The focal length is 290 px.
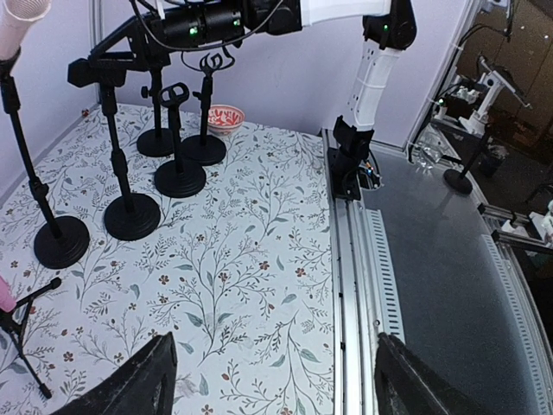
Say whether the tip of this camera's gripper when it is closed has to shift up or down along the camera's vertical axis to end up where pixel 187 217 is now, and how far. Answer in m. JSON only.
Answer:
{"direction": "up", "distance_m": 0.026}

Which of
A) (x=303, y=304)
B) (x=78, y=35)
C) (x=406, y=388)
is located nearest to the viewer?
(x=406, y=388)

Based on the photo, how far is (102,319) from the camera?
14.27 inches

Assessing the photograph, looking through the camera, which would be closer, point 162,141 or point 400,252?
point 400,252

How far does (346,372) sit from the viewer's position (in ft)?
1.235

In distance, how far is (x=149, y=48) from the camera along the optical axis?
0.298 meters

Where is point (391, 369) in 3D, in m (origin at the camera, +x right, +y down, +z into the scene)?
(0.037, 0.052, 0.077)

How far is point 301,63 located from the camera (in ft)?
2.455

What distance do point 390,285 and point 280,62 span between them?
627mm

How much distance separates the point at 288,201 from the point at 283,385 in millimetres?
370

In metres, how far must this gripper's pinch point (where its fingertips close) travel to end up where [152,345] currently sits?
0.041

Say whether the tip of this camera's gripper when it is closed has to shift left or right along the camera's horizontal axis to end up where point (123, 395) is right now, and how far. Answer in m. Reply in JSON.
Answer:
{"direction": "left", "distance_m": 0.038}

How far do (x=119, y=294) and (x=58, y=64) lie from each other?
2.082 feet

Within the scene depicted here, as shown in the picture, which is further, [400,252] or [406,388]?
[400,252]

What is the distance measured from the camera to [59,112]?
2.113 feet

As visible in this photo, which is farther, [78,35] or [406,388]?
[78,35]

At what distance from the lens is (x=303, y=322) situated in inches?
16.84

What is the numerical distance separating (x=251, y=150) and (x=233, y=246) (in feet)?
0.990

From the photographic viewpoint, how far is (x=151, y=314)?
0.389 m

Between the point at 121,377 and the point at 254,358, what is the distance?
1.163ft

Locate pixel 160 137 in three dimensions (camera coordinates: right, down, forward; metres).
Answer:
(-0.277, -0.162, 0.671)

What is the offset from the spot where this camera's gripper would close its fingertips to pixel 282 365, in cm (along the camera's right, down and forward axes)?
(1.1, 17.5, 27.9)

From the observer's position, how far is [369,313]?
45.3 cm

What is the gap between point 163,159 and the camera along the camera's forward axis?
646mm

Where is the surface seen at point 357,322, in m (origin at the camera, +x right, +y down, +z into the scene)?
(0.136, 0.194, 0.441)

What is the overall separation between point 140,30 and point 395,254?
579 millimetres

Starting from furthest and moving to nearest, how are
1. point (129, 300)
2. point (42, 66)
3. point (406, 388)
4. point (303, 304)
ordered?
point (42, 66), point (303, 304), point (129, 300), point (406, 388)
